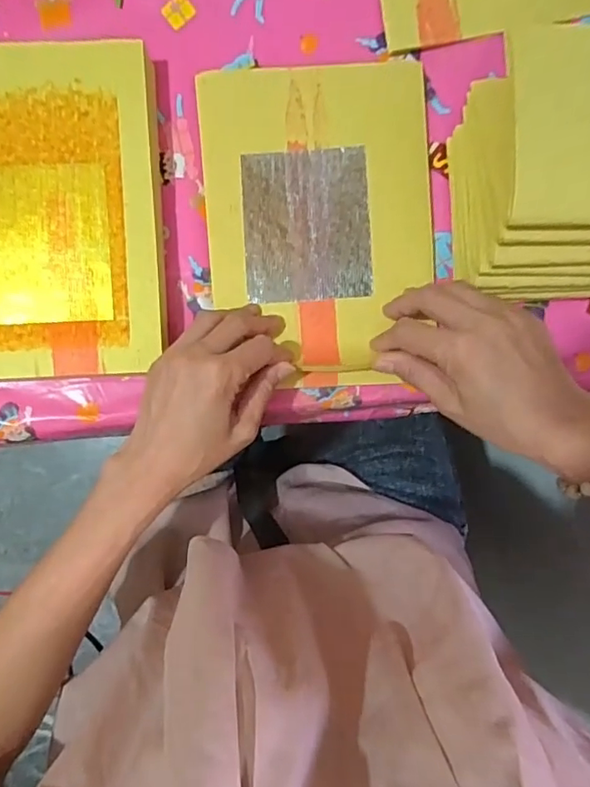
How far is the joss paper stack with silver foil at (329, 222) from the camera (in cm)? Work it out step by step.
Edges: (315, 66), (315, 386)
True size ≈ 23.1 cm
Size in pixels = 386 - 66 = 320 px
Focal length ≈ 540 px
Depth = focal length × true size / size in pixels = 540 × 23.1 / 320 = 39.0 cm
